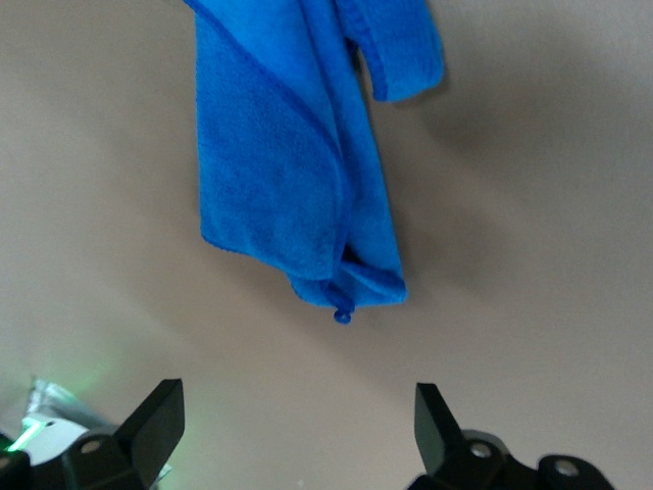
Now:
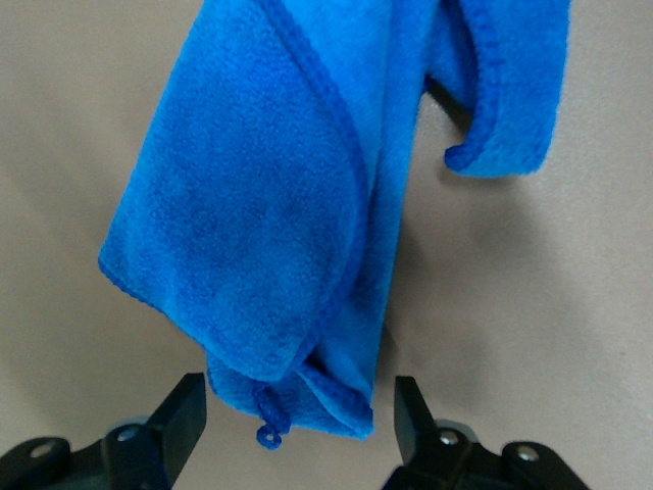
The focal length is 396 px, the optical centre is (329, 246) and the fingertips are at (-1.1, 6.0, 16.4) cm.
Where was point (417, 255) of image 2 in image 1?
[398, 162]
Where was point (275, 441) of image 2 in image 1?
[348, 318]
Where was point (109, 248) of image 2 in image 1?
[204, 225]
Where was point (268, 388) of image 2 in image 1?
[331, 285]
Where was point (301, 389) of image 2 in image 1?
[352, 280]
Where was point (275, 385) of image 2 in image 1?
[335, 282]
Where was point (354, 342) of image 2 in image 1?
[373, 237]
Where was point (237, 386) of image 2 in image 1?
[312, 289]
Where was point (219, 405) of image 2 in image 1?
[307, 306]
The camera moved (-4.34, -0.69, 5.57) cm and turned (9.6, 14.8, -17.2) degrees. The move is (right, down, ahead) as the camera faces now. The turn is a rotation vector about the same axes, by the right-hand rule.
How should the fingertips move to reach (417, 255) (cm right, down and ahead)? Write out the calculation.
Match in image 1: (398, 162)
Lens distortion: small
Corrected for the turn = (398, 162) rotated by (-9.6, -14.8, 17.2) degrees = (307, 238)
Parallax in x = 307 − 417 = -110 px
Pixels from centre = 307 − 329 = -22 px
Depth = (focal length × move right − pixels from centre × move ahead) / parallax = (396 × (-4.34) − (-22) × 5.57) / (-110) = (-1718.64 − (-122.54)) / (-110) = -1596.1 / (-110) = 14.5 cm
Right of the camera = (x − centre x) × depth / focal length = (417 − 329) × 14.5 / 396 = 3.2 cm
Down from the camera = (y − centre y) × depth / focal length = (255 − 246) × 14.5 / 396 = 0.3 cm
From the fingertips = (right, down, depth) − fingertips = (3.2, 0.3, 14.5) − (-1.1, 6.0, 16.4) = (4.3, -5.7, -1.9) cm
Between the fingers? no
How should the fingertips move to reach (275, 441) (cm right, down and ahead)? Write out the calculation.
Match in image 1: (348, 318)
Lens distortion: small
Corrected for the turn = (348, 318) rotated by (-9.6, -14.8, 17.2) degrees = (209, 379)
Parallax in x = 209 − 275 = -66 px
Pixels from centre = 209 − 329 = -120 px
Depth = (focal length × move right − pixels from centre × move ahead) / parallax = (396 × (-4.34) − (-120) × 5.57) / (-66) = (-1718.64 − (-668.4)) / (-66) = -1050.24 / (-66) = 15.9 cm
Right of the camera = (x − centre x) × depth / focal length = (275 − 329) × 15.9 / 396 = -2.2 cm
Down from the camera = (y − centre y) × depth / focal length = (441 − 246) × 15.9 / 396 = 7.8 cm
From the fingertips = (right, down, depth) − fingertips = (-2.2, 7.8, 15.9) − (-1.1, 6.0, 16.4) = (-1.1, 1.8, -0.5) cm
Between the fingers? no
